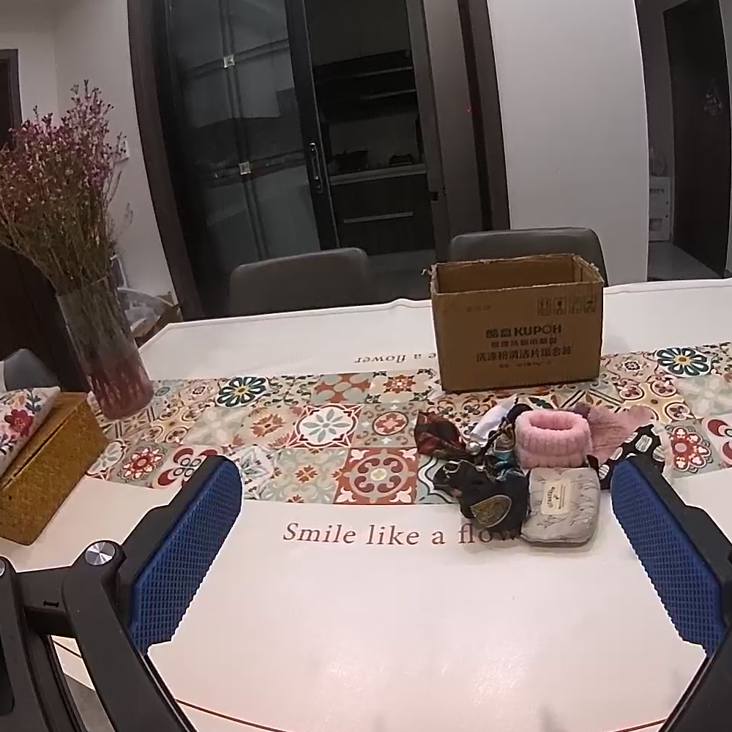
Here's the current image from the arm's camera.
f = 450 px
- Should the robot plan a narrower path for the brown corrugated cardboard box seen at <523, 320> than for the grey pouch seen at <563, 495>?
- no
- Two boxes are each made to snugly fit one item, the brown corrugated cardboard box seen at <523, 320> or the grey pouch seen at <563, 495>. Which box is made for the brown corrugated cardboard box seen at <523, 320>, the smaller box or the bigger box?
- the bigger box
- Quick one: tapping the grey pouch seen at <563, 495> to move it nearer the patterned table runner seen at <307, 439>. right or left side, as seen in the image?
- right
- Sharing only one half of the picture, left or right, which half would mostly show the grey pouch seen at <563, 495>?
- right
